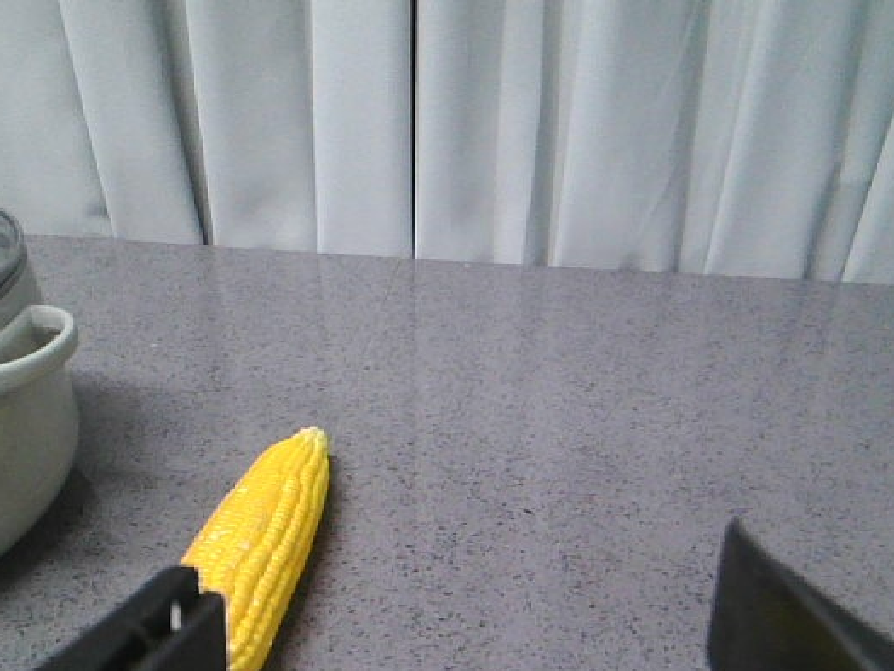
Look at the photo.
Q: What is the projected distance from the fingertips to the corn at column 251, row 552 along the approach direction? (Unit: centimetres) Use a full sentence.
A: To be level with the corn at column 251, row 552, the gripper must still advance 22.0 centimetres.
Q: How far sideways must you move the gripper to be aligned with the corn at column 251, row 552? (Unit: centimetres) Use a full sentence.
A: Laterally, the corn at column 251, row 552 lies away from the gripper tips by 9.0 centimetres left.
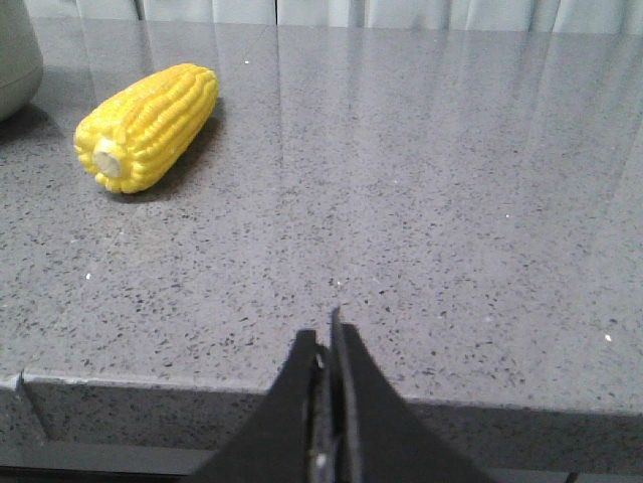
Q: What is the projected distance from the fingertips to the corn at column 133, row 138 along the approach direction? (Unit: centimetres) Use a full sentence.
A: To be level with the corn at column 133, row 138, the gripper must still advance 17.1 centimetres.
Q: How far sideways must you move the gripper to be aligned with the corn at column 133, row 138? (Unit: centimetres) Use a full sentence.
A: Laterally, the corn at column 133, row 138 lies away from the gripper tips by 10.4 centimetres left.
